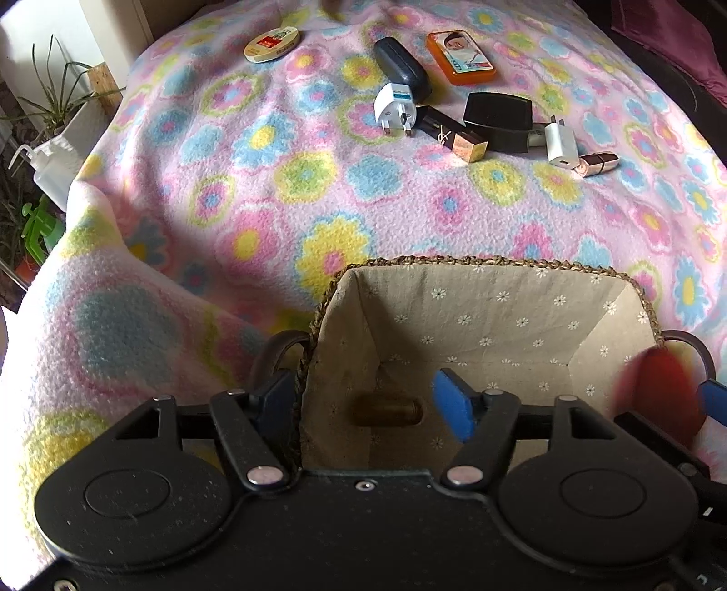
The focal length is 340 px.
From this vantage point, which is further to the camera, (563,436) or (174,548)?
(563,436)

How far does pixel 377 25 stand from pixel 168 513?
474mm

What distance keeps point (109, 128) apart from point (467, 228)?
45.4 cm

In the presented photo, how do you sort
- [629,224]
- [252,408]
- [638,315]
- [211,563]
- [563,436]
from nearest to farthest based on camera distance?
[211,563] → [563,436] → [252,408] → [638,315] → [629,224]

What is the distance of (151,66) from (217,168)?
278 mm

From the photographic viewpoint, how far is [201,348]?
0.161 m

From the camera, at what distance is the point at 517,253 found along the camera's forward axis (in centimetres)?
23.7

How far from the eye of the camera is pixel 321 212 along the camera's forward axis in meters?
0.242

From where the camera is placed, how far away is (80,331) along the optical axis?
98 mm

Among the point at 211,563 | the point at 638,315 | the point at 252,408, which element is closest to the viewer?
the point at 211,563

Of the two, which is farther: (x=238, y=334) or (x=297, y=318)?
(x=297, y=318)

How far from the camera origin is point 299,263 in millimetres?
238

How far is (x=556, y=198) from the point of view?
0.809ft

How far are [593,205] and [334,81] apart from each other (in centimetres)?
28.7

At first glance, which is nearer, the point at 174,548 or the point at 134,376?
the point at 174,548

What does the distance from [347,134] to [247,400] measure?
0.255 meters

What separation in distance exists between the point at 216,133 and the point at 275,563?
0.342m

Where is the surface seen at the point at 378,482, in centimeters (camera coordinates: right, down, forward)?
(0.2, 3.7, 6.0)

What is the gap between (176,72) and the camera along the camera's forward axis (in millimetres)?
294

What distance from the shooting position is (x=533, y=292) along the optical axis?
0.218 metres

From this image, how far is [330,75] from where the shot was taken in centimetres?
31.1

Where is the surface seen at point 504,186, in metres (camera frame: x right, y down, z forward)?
(0.112, -0.089, 0.250)

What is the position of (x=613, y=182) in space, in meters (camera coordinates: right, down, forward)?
(0.265, -0.123, 0.278)
